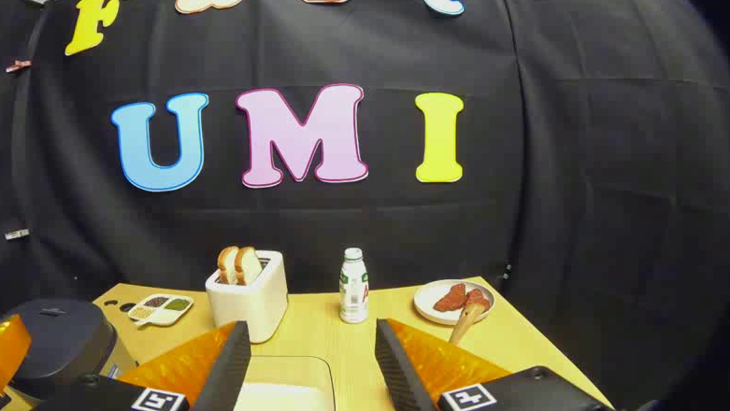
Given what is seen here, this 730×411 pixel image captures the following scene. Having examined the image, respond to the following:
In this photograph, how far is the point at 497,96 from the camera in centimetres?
94.7

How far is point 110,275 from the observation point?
69.1 centimetres

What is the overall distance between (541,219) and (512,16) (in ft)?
2.988

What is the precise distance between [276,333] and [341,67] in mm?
834

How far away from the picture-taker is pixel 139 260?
718mm

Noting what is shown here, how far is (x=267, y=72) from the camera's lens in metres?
0.751

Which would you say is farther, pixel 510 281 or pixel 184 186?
pixel 510 281

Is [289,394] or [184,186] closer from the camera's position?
[289,394]

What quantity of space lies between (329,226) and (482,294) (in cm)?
49.1

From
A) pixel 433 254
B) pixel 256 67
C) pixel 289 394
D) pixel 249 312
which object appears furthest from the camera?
pixel 433 254

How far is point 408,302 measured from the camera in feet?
2.493

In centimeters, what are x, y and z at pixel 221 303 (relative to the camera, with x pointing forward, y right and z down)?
(50.3, -26.6, 22.0)

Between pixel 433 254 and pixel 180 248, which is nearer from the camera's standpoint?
pixel 180 248

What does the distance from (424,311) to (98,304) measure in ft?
2.818

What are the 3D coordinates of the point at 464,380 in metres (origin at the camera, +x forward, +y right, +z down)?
(0.087, 0.039, 0.071)

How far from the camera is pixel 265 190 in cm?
81.4

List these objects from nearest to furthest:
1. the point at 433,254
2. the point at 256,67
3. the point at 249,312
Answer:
the point at 249,312, the point at 256,67, the point at 433,254

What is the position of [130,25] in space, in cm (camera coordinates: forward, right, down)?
(56.1, -71.9, -66.3)

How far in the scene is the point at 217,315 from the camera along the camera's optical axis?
0.514 m

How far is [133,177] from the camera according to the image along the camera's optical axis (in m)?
0.679

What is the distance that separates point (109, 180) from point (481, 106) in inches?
49.42

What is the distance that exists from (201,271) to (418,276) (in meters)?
0.702

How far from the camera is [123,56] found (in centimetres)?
58.5
